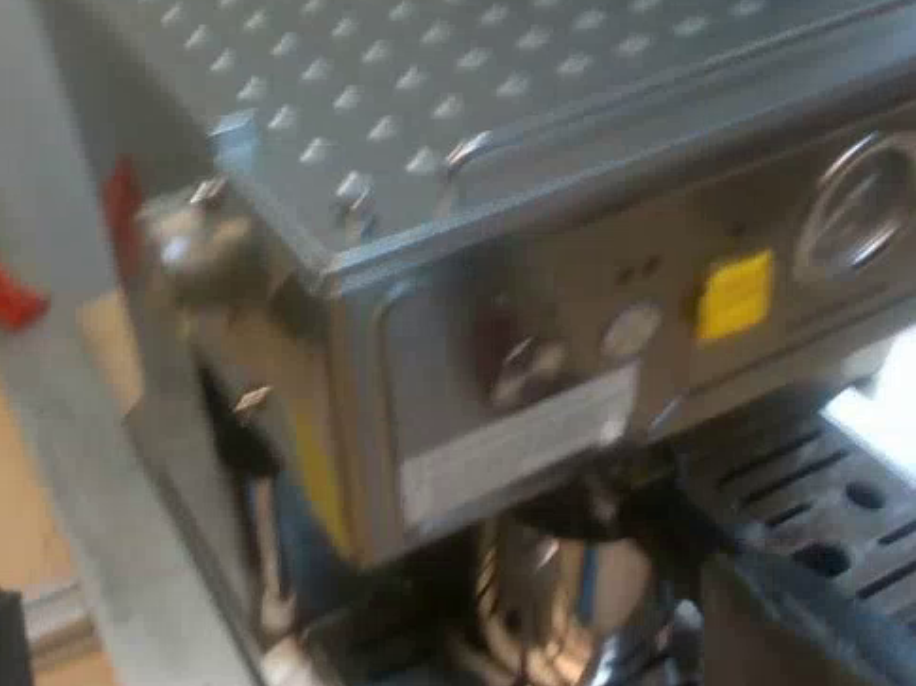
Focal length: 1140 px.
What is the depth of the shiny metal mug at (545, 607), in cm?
44.5
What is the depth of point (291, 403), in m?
0.287
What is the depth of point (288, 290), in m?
0.251
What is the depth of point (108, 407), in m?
0.605
